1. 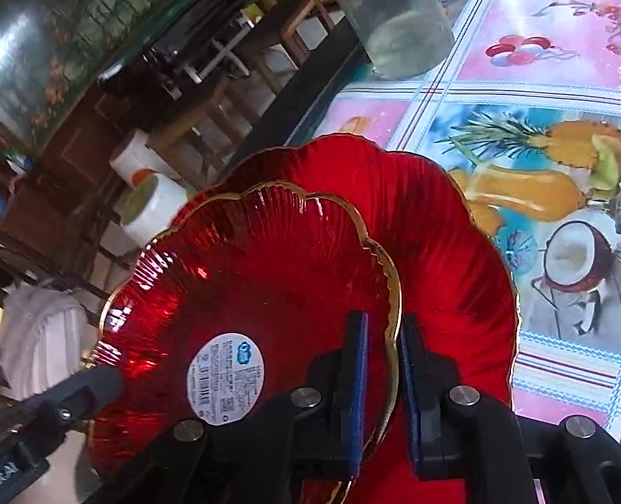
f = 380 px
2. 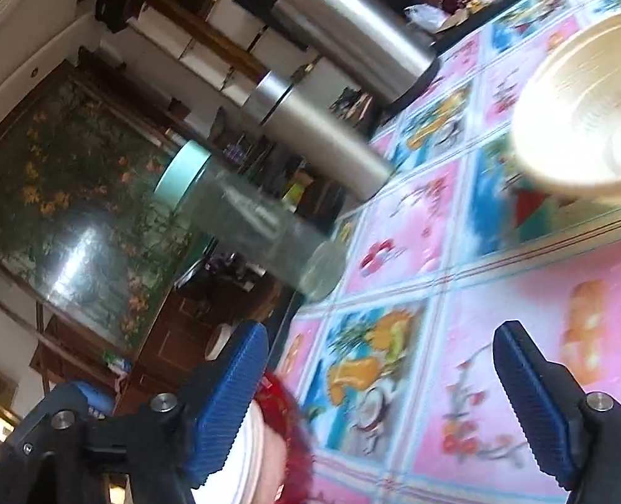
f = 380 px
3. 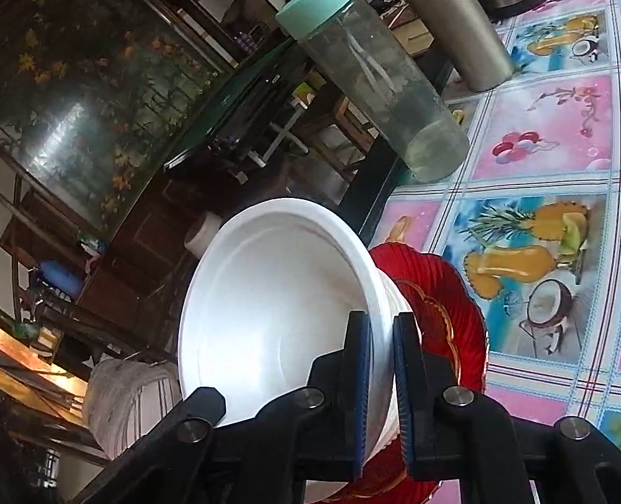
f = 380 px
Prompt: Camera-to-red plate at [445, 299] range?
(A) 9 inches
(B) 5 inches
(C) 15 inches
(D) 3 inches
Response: A

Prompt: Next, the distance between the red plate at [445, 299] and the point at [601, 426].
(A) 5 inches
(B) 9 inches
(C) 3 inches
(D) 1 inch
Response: A

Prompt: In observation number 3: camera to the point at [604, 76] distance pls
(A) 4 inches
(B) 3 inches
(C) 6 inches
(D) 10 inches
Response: D

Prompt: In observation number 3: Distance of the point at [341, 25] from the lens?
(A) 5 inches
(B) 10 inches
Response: B

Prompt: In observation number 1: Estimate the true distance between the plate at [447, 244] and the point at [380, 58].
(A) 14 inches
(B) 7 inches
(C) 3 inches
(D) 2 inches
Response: B

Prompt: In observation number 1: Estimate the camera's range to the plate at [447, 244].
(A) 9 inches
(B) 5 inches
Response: B

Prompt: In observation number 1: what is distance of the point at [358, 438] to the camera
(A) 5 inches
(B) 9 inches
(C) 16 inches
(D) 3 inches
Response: D

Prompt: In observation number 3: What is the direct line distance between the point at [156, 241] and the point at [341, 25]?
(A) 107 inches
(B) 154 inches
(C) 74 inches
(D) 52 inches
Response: A

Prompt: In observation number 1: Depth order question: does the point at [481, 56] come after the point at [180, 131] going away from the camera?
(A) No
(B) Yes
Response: A

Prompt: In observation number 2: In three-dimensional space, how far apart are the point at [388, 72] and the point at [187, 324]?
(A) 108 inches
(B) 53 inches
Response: A

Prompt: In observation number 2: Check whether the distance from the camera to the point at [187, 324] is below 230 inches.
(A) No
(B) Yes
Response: B

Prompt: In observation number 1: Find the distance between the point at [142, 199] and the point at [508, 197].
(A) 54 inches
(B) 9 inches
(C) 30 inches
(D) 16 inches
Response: A

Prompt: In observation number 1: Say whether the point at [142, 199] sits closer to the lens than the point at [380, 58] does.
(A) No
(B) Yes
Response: A

